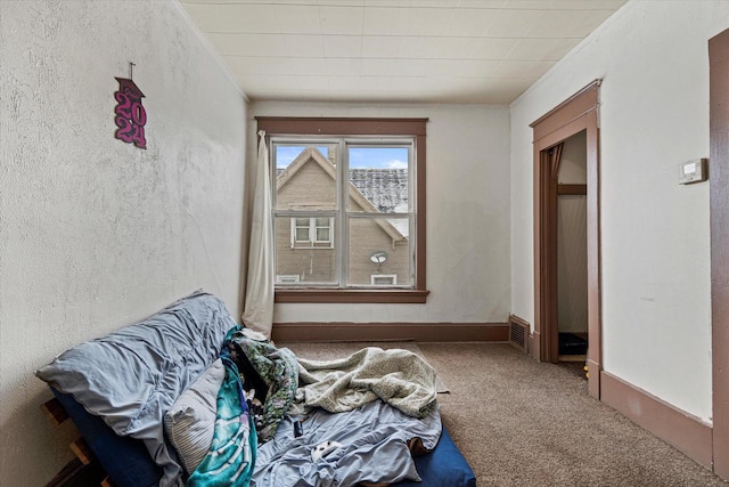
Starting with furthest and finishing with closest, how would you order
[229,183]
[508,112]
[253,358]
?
[508,112] → [229,183] → [253,358]

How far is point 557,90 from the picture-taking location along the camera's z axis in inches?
118

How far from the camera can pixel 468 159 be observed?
3836 millimetres

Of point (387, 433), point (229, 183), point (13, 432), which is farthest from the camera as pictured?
point (229, 183)

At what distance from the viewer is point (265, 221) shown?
366 centimetres

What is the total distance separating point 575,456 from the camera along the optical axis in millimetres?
1804

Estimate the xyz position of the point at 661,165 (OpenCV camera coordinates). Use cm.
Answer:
(163, -42, 198)

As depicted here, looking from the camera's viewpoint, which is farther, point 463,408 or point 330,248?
point 330,248

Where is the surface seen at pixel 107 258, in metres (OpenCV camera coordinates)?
(-1.10, 0.06, 1.54)

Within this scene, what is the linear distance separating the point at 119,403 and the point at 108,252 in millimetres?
720

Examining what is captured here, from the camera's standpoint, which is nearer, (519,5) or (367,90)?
(519,5)

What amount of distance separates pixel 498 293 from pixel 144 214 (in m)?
3.30

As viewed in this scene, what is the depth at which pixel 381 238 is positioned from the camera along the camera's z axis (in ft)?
12.9

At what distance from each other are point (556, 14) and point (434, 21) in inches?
30.2

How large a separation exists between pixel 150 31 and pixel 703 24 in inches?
109

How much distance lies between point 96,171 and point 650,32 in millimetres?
2935

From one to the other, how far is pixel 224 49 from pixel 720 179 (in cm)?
310

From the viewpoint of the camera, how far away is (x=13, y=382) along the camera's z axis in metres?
1.13

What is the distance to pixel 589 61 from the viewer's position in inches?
103

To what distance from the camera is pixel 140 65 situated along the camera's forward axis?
180 centimetres

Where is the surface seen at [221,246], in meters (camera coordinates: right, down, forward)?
(-1.17, 0.03, 2.96)

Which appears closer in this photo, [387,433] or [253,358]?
[387,433]

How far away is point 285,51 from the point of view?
9.02 ft
